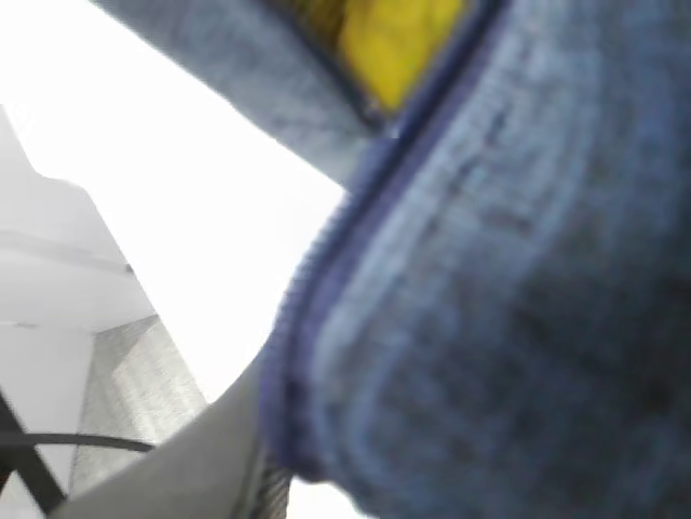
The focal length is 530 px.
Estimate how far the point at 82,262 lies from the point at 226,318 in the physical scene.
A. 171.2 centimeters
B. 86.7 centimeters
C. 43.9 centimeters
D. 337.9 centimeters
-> B
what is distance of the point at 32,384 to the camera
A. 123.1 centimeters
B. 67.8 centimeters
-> A
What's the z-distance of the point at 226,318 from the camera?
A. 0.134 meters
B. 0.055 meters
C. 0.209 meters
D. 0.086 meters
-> C
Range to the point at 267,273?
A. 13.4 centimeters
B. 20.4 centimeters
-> B
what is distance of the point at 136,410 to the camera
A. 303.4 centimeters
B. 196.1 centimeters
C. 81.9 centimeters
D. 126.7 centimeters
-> D
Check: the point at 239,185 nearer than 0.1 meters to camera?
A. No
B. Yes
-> A
